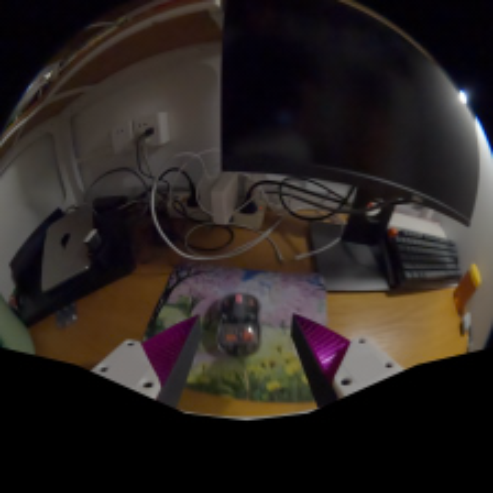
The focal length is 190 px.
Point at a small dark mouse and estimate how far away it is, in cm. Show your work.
Location: (238, 331)
Endpoints: (218, 324), (258, 324)
Span in pixels = 258 - 218 = 40 px
Real span ~ 4.9 cm
Depth = focal length * real span / span in pixels = 190 * 4.9 / 40 = 23.3 cm
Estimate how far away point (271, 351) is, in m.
0.230
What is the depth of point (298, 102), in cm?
15.2
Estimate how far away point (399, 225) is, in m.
0.358
